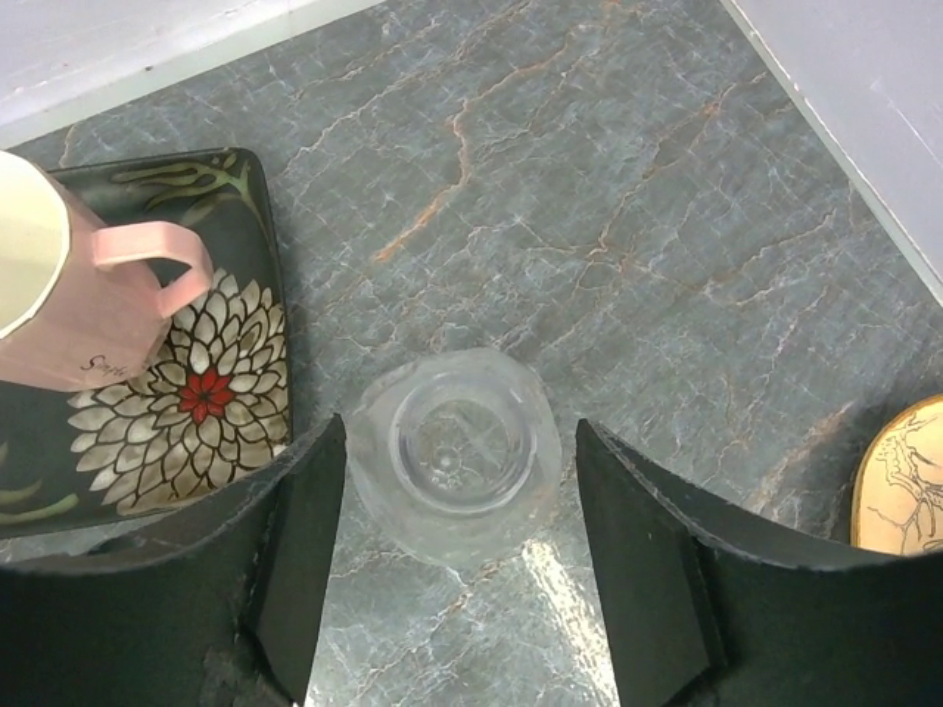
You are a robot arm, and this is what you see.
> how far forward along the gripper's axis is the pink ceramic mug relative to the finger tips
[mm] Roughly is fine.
80 mm.
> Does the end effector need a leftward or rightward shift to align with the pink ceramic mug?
Left.
